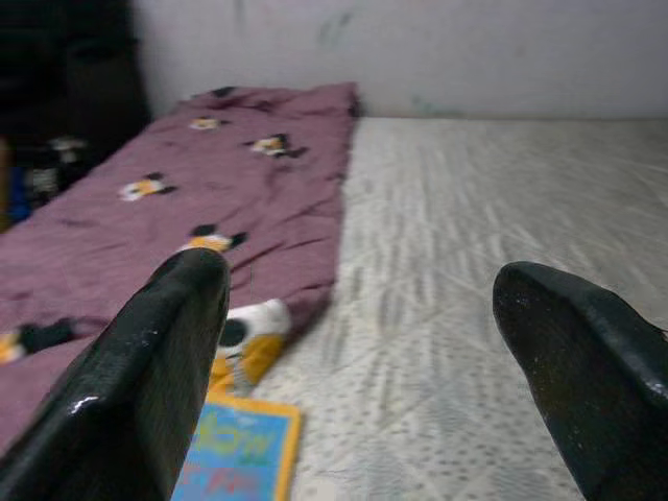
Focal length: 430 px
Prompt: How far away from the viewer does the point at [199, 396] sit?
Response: Roughly 0.087 m from the viewpoint.

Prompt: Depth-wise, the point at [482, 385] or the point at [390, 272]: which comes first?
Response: Closer: the point at [482, 385]

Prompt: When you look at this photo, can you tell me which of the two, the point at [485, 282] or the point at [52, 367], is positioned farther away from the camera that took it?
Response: The point at [485, 282] is deeper.

